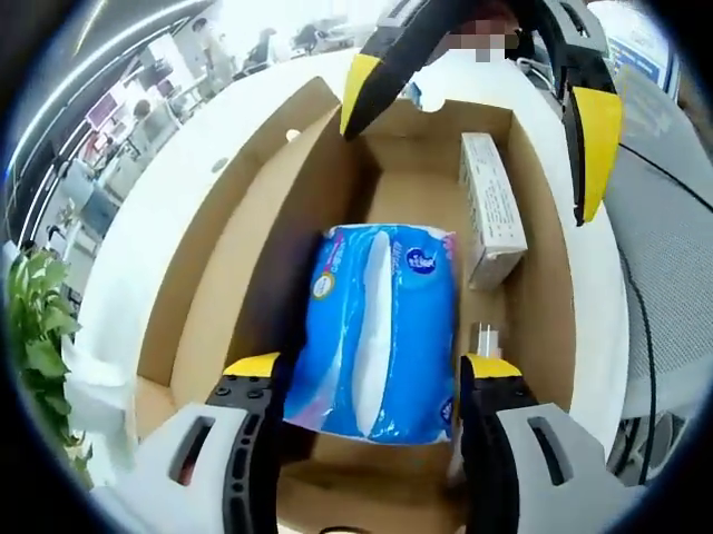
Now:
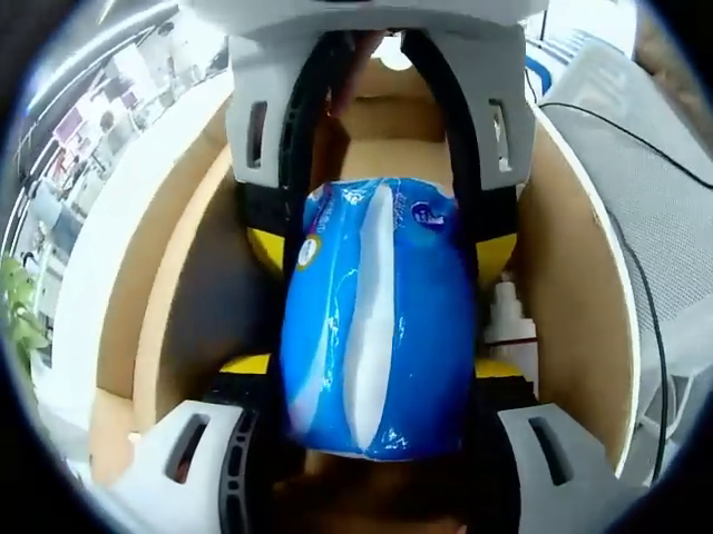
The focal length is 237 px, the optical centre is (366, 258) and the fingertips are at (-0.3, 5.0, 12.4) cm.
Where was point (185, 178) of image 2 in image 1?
[225, 197]
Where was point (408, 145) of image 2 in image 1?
[432, 179]
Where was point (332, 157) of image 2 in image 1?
[364, 190]
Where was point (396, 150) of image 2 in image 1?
[422, 185]
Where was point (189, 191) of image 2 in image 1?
[229, 210]
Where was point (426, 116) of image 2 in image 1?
[451, 152]
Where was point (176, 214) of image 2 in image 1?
[217, 231]
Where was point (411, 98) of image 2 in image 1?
[440, 137]
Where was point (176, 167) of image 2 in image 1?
[216, 186]
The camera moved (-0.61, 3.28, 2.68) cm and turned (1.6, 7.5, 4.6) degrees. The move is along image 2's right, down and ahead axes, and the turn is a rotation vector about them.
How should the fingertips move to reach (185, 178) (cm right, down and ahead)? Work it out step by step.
Same point in image 1: (225, 197)
Lens distortion: too large to triangulate
Estimated depth ≈ 18.0 cm
Right of the camera ≈ -18.6 cm
Down from the camera ≈ -8.2 cm
Offset = (right, down, depth) - fingertips = (-18.6, -8.2, 18.0) - (-0.3, 5.0, 12.4) = (-18.3, -13.2, 5.6) cm
Between the fingers? no
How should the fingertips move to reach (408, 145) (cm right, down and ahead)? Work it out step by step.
Same point in image 1: (432, 179)
Lens distortion: too large to triangulate
Estimated depth ≈ 20.5 cm
Right of the camera ≈ 4.0 cm
Down from the camera ≈ -10.8 cm
Offset = (right, down, depth) - fingertips = (4.0, -10.8, 20.5) - (-0.3, 5.0, 12.4) = (4.3, -15.8, 8.1) cm
Between the fingers? no
